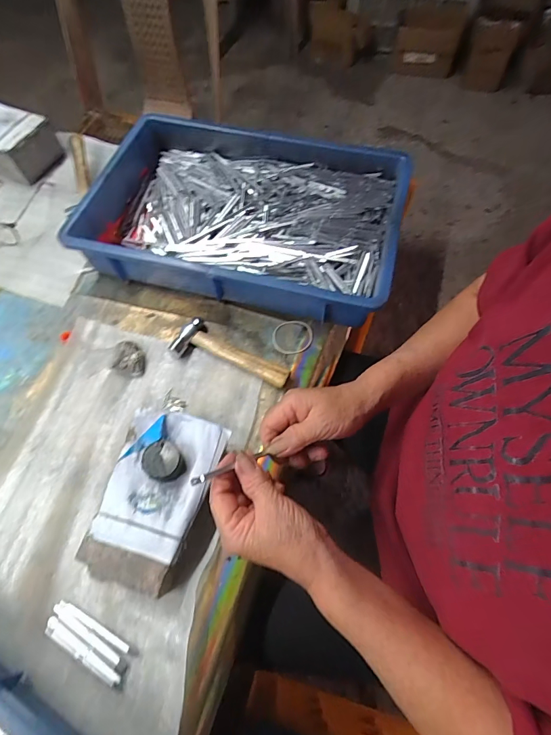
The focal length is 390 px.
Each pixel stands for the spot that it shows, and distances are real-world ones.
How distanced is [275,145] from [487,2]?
1.29 m

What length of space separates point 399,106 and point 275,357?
134.1 cm

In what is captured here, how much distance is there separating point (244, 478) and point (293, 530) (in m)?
0.06

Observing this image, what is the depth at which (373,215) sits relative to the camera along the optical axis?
1.774ft

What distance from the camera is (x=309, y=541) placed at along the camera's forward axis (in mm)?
291

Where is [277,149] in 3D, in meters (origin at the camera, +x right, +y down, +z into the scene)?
(0.003, -0.330, 0.586)

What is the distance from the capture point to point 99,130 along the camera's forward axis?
3.022ft

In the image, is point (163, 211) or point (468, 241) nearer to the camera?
point (163, 211)

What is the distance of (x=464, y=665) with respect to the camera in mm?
271

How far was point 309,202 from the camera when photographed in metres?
0.55

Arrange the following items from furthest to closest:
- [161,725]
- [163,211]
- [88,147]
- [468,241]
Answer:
[468,241], [88,147], [163,211], [161,725]

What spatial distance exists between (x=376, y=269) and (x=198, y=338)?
0.25m

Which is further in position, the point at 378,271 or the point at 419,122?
the point at 419,122

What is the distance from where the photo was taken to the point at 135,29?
2.633 feet

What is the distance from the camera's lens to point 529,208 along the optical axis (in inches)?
46.76

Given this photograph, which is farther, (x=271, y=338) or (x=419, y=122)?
(x=419, y=122)

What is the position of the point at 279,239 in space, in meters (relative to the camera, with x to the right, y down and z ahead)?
(0.006, -0.176, 0.534)

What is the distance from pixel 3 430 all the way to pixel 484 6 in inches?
70.36

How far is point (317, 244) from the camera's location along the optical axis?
0.52 m

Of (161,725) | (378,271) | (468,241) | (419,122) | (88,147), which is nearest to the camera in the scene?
(161,725)

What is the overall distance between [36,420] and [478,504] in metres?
0.47

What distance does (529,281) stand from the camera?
0.27 metres

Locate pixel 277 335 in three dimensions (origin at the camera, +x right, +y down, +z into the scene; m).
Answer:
(0.002, -0.043, 0.515)
